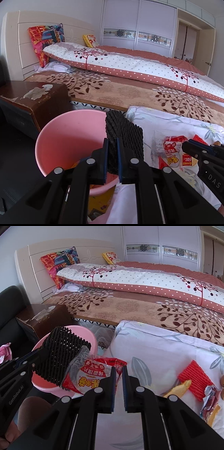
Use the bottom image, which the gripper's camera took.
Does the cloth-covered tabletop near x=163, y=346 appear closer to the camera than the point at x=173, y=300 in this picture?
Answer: Yes
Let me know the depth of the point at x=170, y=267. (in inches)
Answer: 40.7
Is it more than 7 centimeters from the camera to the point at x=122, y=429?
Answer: Yes
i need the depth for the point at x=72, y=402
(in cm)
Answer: 6.2
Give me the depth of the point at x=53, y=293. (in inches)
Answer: 33.3
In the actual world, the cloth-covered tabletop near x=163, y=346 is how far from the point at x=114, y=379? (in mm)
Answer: 223
